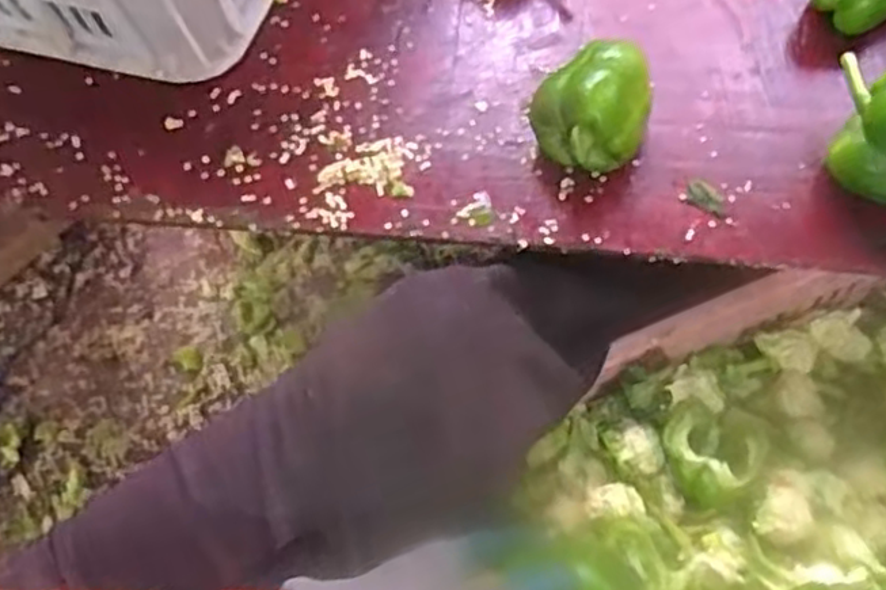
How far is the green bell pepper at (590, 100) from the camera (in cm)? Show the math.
Endpoints: (595, 40), (595, 177)
Actual size: about 9.2 cm
Size in pixels = 177 - 40 = 137 px
Focal length: about 840 px
Depth = focal length * actual size / size in pixels = 840 * 9.2 / 137 = 56.4 cm
